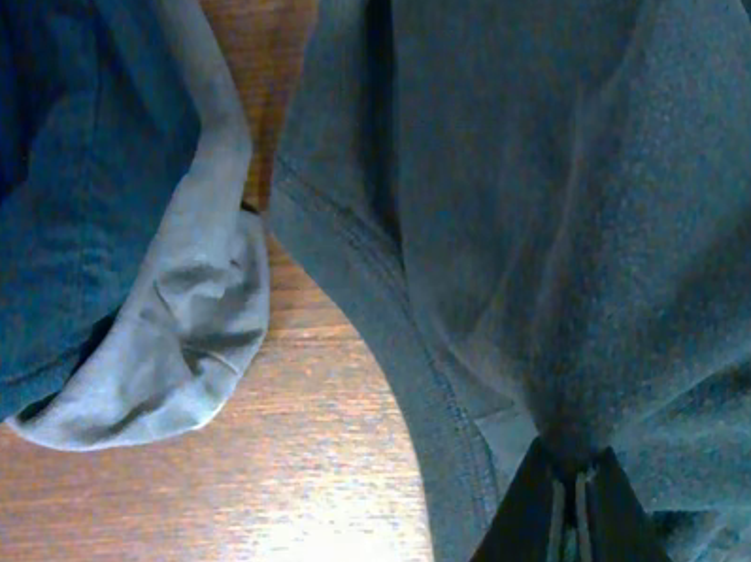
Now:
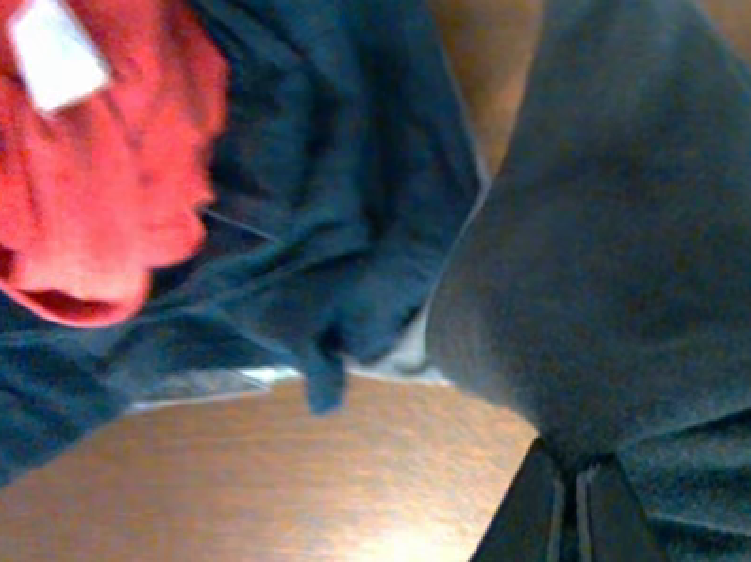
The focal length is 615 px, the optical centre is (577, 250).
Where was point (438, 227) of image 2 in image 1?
[110, 193]
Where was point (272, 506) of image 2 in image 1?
out of view
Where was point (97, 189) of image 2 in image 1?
out of view
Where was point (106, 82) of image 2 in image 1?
out of view
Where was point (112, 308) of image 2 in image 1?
out of view
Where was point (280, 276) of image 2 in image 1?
out of view
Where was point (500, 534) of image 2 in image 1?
on the gripper
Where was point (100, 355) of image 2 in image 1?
out of view
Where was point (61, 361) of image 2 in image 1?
out of view
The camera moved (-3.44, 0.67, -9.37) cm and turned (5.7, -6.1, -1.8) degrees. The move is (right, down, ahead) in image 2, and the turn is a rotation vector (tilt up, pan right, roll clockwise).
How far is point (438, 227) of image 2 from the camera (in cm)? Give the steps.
Same point in image 1: (110, 193)
Lens distortion: small
Without the rotation = (110, 193) rotated by (-5.7, 6.1, 1.8) degrees = (209, 244)
Parallax in x = 209 - 438 = -229 px
Pixels from centre = 209 - 577 = -368 px
Depth = (focal length * move right - pixels from centre * move ahead) / parallax = (615 * (-3.44) - (-368) * (-9.37)) / (-229) = (-2115.6 - 3448.16) / (-229) = -5563.76 / (-229) = 24.3 cm
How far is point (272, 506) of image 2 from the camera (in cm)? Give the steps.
Same point in image 1: out of view, so can't triangulate
Estimated depth: about 31.3 cm
